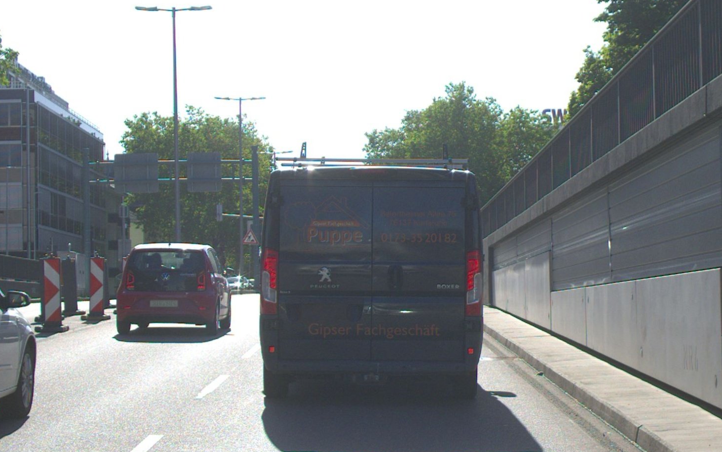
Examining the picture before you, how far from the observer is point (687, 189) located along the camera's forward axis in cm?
1453

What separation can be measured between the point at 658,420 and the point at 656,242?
3.66 metres

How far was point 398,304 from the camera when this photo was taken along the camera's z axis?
1481 centimetres

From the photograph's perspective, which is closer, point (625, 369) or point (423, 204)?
point (423, 204)

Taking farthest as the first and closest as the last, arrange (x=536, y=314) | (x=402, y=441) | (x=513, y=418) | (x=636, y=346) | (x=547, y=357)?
(x=536, y=314) > (x=547, y=357) > (x=636, y=346) > (x=513, y=418) > (x=402, y=441)

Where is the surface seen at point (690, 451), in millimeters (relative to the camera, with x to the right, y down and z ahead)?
(2145, 1459, 11013)

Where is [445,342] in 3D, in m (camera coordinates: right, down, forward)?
(0.73, 1.01, 14.78)

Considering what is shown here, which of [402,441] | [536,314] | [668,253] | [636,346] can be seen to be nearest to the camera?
[402,441]

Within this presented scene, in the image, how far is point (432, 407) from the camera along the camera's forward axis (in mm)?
15347

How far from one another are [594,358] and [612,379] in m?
3.10

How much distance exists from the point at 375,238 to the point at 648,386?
120 inches

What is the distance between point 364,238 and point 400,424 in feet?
5.91

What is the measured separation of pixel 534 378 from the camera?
1870 cm

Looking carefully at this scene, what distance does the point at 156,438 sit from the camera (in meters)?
12.8

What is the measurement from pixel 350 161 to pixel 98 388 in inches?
150

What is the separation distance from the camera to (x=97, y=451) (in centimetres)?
1191

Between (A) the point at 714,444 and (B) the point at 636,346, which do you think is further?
(B) the point at 636,346

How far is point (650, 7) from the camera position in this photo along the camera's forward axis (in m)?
46.6

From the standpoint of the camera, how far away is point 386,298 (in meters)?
14.8

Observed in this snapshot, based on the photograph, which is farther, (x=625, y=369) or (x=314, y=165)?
(x=625, y=369)

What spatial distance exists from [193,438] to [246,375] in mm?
5988

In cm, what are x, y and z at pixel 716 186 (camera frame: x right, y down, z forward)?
(279, -31, 1329)

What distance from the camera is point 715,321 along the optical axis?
1313 centimetres
